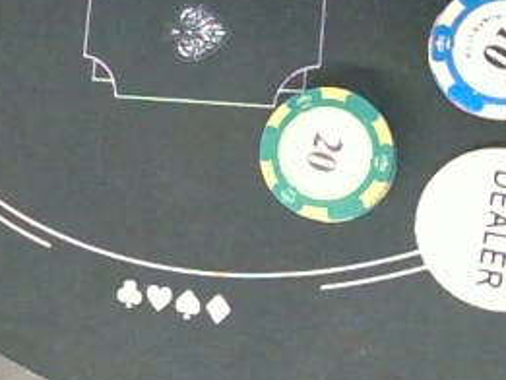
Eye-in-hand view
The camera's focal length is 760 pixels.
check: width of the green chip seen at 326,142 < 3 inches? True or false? true
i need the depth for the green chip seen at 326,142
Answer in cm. 22.7 centimetres
